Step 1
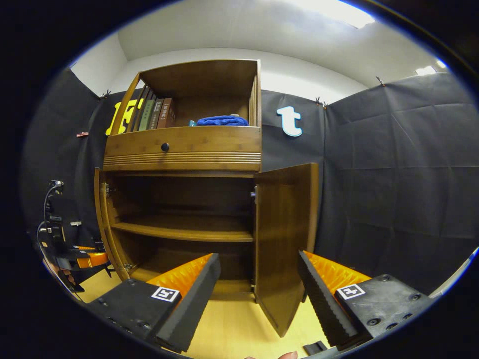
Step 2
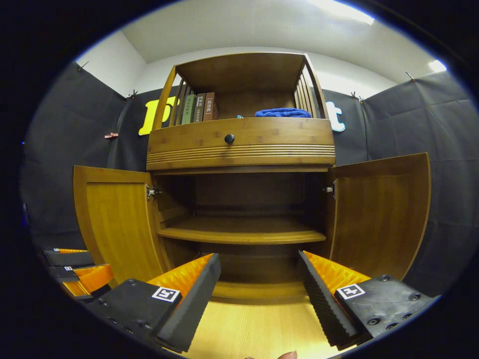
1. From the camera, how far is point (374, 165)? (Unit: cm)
~20 cm.
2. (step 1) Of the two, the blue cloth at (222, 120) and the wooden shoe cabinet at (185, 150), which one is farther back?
The blue cloth.
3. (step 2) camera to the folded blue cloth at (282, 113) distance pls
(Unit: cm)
~45 cm.
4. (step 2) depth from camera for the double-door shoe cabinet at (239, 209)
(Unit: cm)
~76 cm.
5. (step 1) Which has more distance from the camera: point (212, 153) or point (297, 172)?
Point (212, 153).
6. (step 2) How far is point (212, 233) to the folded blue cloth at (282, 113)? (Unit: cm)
~47 cm.
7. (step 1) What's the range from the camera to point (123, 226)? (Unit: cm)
~50 cm.
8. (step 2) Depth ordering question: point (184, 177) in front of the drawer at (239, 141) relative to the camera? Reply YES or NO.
NO.
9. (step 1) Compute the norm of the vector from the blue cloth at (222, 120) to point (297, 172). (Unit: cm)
~43 cm.
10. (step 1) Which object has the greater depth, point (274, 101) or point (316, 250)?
Point (274, 101).
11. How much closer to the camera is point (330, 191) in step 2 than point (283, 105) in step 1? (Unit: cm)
82 cm.
